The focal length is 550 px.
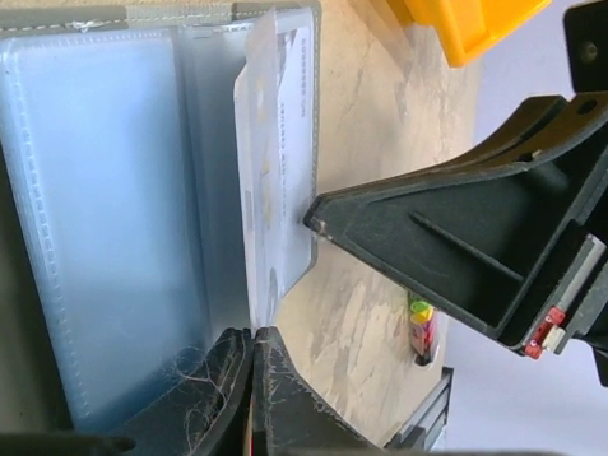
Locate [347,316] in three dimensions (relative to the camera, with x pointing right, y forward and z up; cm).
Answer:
(2.3, 29.3, -4.7)

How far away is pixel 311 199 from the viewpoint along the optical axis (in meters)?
0.205

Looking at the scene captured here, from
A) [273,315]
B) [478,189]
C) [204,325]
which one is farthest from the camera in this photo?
[478,189]

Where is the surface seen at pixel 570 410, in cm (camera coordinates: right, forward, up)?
(31.0, 64.0, -21.4)

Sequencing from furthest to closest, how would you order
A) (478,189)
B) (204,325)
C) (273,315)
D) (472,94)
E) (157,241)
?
(472,94) > (478,189) > (273,315) > (204,325) > (157,241)

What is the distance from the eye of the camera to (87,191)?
0.092 meters

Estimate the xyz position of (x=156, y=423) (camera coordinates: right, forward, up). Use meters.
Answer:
(-0.022, 0.079, -0.029)

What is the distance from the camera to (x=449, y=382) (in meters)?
0.688

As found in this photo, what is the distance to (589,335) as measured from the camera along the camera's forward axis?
232 millimetres

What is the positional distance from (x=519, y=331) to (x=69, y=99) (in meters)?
0.168

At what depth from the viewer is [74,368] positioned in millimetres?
92

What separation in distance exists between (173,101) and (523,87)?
2.113 feet

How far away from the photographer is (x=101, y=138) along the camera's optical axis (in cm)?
9.4

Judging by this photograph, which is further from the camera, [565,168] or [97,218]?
[565,168]

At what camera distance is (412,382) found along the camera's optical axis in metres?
0.489

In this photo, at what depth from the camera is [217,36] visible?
0.419ft

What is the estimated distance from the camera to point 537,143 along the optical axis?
0.675 feet

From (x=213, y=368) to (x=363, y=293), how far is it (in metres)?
0.220

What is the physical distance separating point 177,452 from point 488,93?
694 millimetres

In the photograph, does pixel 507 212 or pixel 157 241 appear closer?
pixel 157 241

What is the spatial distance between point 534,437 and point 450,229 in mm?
564

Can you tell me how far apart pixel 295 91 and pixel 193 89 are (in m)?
0.061
